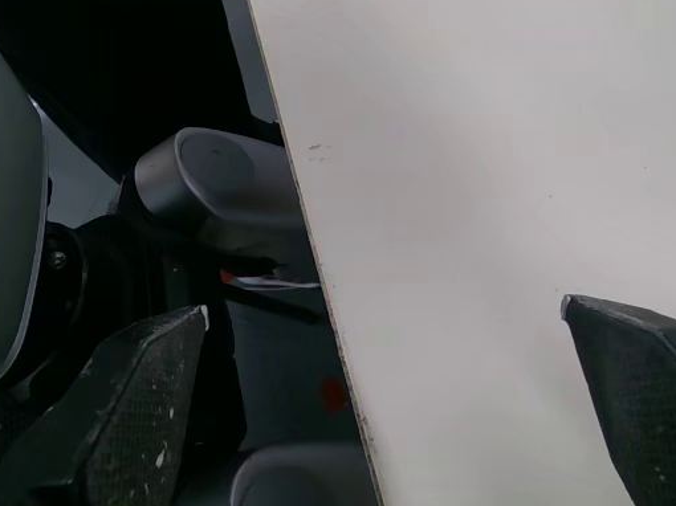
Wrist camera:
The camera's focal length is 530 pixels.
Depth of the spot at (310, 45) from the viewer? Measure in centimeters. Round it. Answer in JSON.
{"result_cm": 22}

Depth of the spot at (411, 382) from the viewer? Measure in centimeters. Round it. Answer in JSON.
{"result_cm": 14}

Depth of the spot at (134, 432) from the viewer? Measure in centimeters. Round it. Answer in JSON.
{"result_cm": 7}

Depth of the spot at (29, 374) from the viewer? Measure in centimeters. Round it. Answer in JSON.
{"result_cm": 26}

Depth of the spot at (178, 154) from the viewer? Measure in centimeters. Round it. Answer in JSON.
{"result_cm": 38}

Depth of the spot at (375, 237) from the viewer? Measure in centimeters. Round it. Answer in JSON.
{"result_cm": 17}

